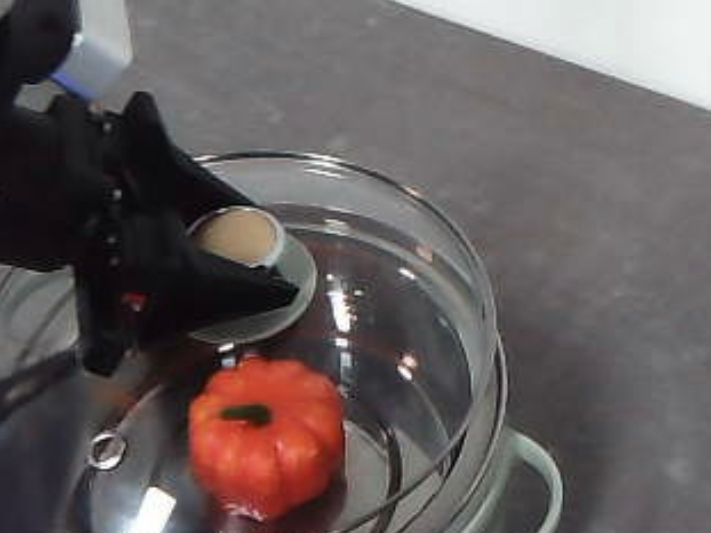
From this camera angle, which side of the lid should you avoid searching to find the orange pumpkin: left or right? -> right
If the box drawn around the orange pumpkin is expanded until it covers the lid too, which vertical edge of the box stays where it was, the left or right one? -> left
